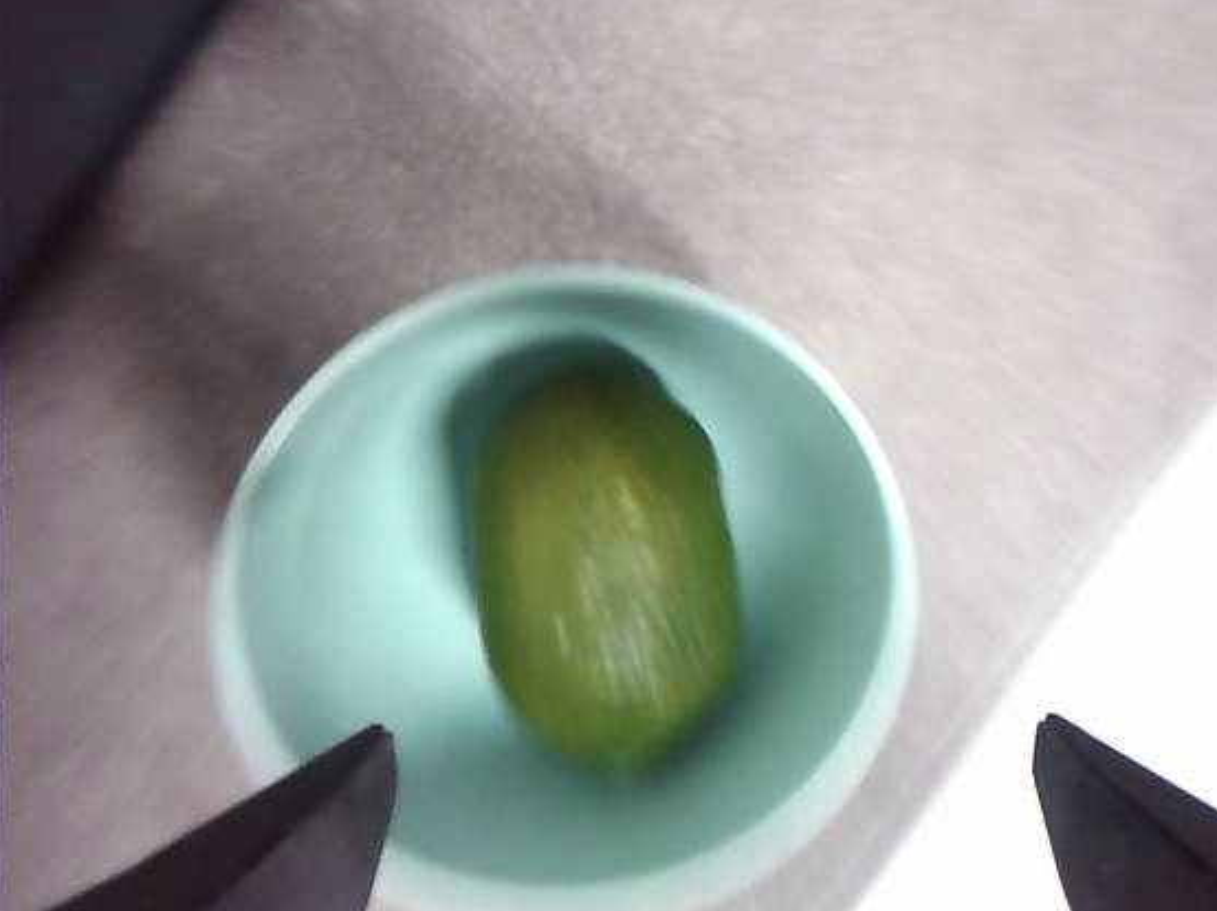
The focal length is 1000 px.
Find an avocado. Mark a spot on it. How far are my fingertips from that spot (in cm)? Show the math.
Where the fingertips would meet: pixel (726, 746), depth: about 12.3 cm
Avocado: pixel (606, 560), depth: about 18.0 cm
Forward = object depth - fingertip depth = 18.0 - 12.3 = 5.7 cm
Right of the fingertips: about -2.1 cm
Down from the fingertips: about -2.0 cm
Straight-line distance = sqrt(forward^2 + right^2 + down^2) = sqrt(5.7^2 + (-2.1)^2 + (-2.0)^2) = 6.4 cm
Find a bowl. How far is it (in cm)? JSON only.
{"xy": [342, 588], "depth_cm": 20.1}
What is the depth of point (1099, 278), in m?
0.24
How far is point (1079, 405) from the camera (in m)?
0.25
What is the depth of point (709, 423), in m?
0.21
